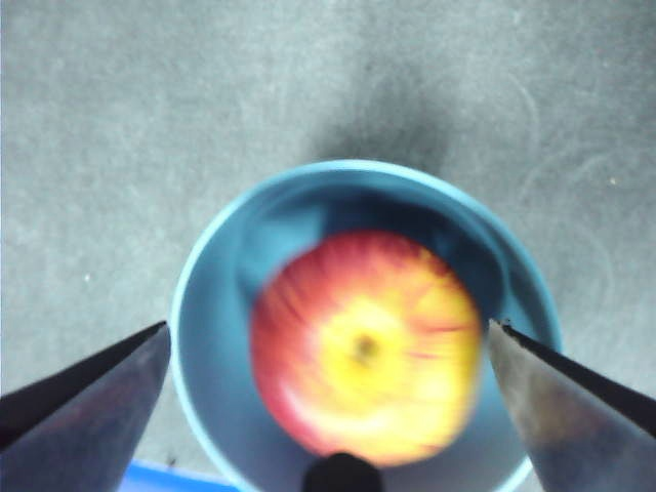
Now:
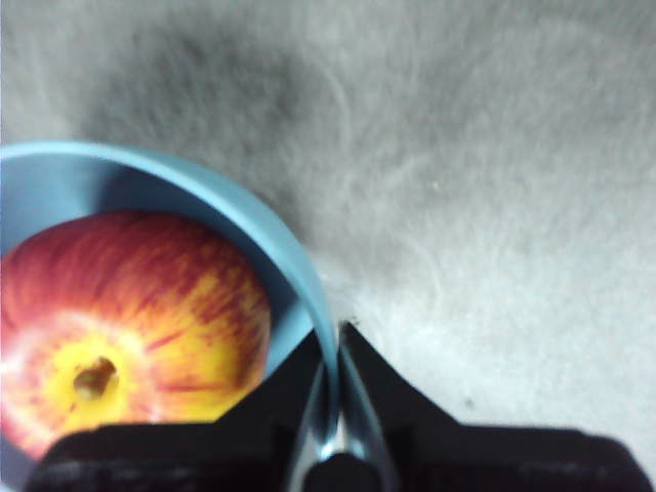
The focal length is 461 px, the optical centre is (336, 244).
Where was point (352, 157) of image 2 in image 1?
[537, 156]
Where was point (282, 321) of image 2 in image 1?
hidden
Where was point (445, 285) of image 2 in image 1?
[618, 276]
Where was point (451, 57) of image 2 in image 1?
[628, 77]
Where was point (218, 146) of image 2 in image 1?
[421, 147]
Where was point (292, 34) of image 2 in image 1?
[497, 60]
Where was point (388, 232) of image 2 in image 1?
[565, 224]
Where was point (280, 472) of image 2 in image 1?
on the gripper
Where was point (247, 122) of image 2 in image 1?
[449, 128]
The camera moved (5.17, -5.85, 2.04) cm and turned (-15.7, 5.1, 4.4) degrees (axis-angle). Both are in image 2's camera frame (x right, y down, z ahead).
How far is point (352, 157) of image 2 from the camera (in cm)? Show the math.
Match in image 1: (537, 156)
Lens distortion: small
Without the rotation = (537, 156) rotated by (15.7, -5.1, -4.4) degrees = (494, 5)
Disparity in y = 5 - 157 = -152 px
Pixels from centre = 5 - 244 = -239 px
Depth = (focal length * move down - pixels from centre * move ahead) / disparity = (461 * (-5.85) - (-239) * 2.04) / (-152) = (-2696.85 - (-487.56)) / (-152) = -2209.29 / (-152) = 14.5 cm
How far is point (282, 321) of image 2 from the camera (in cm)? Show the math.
Match in image 1: hidden, so can't triangulate
Depth: about 15.3 cm
